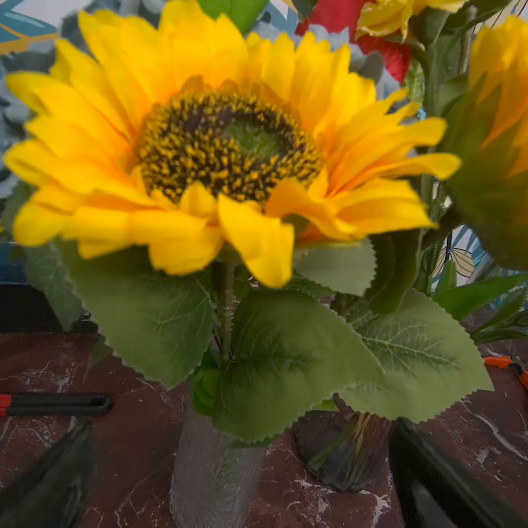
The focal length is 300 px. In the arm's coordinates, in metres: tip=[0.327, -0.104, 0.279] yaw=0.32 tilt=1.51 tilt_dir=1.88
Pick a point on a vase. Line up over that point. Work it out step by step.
Vase: at (215, 468)
Going straight down, the gripper lands: below the picture
Gap right in the picture ≈ 0.011 m
Gap up in the picture ≈ 0.059 m
Picture right, in the arm's axes = (cos(yaw), sin(yaw)) = (cos(0.32), sin(0.32)) = (0.949, 0.315)
Picture up, in the arm's axes = (-sin(yaw), cos(yaw)) = (-0.315, 0.949)
Move = gap right * picture right + gap up * picture up = 0.011 * (0.949, 0.315) + 0.059 * (-0.315, 0.949) = (-0.008, 0.059) m
Target = tip + move = (0.327, -0.104) + (-0.008, 0.059) = (0.319, -0.045) m
Length of the move = sqrt((-0.008)^2 + 0.059^2) = 0.060 m
Lined up already (within 0.02 m)? 0.060 >= 0.02, so no
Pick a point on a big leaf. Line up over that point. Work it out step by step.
Big leaf: at (151, 310)
Going straight down, the gripper lands: below the picture
Gap right in the picture ≈ -0.036 m
Gap up in the picture ≈ 0.021 m
Picture right, in the arm's axes = (cos(yaw), sin(yaw)) = (cos(0.32), sin(0.32)) = (0.949, 0.315)
Picture up, in the arm's axes = (-sin(yaw), cos(yaw)) = (-0.315, 0.949)
Move = gap right * picture right + gap up * picture up = -0.036 * (0.949, 0.315) + 0.021 * (-0.315, 0.949) = (-0.041, 0.009) m
Target = tip + move = (0.327, -0.104) + (-0.041, 0.009) = (0.286, -0.095) m
Length of the move = sqrt((-0.041)^2 + 0.009^2) = 0.042 m
Lined up already (within 0.02 m)? 0.042 >= 0.02, so no
